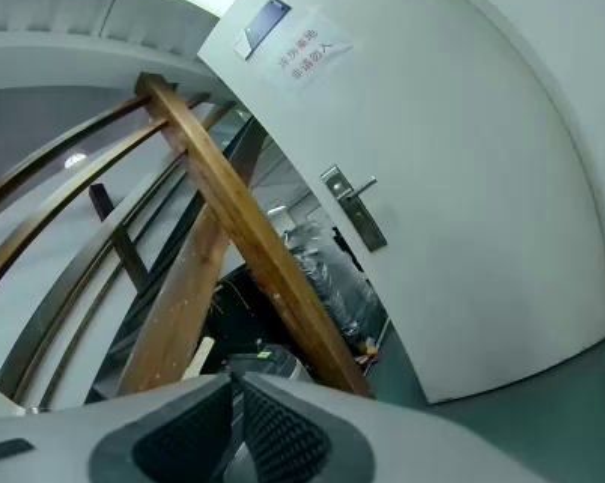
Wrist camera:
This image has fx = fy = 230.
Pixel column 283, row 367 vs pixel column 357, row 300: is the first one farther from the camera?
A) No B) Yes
A
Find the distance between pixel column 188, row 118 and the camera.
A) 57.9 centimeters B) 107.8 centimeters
B
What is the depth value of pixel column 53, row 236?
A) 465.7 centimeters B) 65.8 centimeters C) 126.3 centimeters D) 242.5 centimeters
C
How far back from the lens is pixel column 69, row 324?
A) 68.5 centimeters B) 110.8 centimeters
B
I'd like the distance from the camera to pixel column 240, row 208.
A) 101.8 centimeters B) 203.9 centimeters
A
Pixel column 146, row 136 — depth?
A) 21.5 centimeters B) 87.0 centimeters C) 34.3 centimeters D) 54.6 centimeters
B
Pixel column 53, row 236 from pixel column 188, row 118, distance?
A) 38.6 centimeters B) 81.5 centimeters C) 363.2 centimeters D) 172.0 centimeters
D
